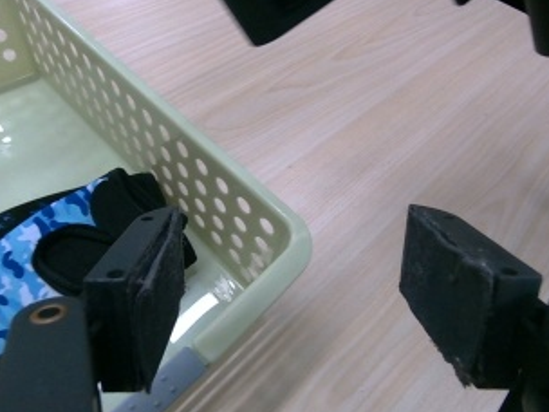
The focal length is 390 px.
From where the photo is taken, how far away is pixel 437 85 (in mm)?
378

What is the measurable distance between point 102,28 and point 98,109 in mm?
156

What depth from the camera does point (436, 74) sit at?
15.30 inches

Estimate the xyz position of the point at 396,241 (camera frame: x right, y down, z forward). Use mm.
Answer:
(82, 24, 267)

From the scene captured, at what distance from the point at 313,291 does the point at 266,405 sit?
0.225 feet

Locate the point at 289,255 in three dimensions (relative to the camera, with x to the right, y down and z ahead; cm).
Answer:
(0.6, 1.9, 15.3)

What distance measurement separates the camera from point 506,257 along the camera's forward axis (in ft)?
0.25

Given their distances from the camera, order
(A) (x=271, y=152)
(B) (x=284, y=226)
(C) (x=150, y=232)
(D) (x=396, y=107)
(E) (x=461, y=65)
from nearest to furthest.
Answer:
1. (C) (x=150, y=232)
2. (B) (x=284, y=226)
3. (A) (x=271, y=152)
4. (D) (x=396, y=107)
5. (E) (x=461, y=65)

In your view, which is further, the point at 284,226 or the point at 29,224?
the point at 29,224

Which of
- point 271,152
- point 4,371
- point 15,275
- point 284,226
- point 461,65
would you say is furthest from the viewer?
point 461,65

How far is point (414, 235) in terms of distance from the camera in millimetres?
96

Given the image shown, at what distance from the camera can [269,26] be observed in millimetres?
128

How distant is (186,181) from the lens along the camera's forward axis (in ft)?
0.70

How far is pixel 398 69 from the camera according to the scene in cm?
38.6

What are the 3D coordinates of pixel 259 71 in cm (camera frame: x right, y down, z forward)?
(-1.4, -12.2, 35.4)

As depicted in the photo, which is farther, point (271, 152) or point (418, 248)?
point (271, 152)

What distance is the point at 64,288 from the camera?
18.9cm

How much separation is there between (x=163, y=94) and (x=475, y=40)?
1.150ft

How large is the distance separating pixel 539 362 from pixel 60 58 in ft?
0.97

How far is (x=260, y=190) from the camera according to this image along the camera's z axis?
174 millimetres

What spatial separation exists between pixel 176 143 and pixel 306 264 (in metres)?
0.10

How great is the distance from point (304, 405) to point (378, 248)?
0.361 feet

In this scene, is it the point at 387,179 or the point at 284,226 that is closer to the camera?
the point at 284,226
